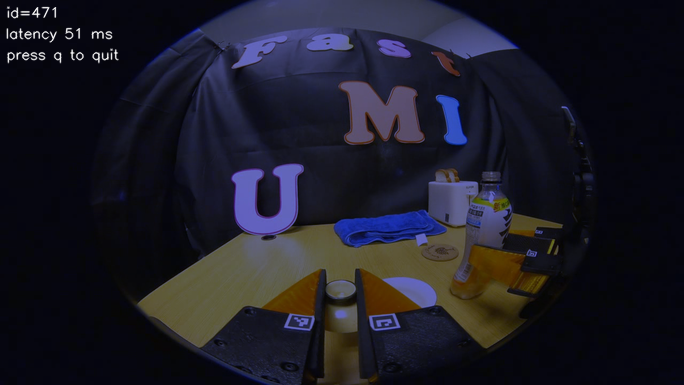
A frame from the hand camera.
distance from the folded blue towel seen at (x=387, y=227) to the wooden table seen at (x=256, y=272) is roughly 40.3 cm
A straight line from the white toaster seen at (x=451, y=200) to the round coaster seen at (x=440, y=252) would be 31.8 cm long.
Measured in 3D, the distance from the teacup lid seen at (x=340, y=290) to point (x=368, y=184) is 63.9 cm.
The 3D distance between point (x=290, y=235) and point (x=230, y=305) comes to 43.1 cm.
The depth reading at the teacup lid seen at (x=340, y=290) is 11.3 cm.
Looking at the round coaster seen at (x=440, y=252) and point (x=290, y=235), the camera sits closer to the round coaster seen at (x=440, y=252).
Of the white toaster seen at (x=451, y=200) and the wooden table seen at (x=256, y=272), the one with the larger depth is the white toaster.
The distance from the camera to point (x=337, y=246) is 47.1 cm.
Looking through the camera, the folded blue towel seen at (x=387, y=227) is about 52.2 cm away.
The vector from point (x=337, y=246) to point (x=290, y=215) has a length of 26.2 cm.
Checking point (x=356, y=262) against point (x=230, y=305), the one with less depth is point (x=230, y=305).
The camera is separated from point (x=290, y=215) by 63.7 cm.
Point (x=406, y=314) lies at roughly 6.3 cm from the camera.
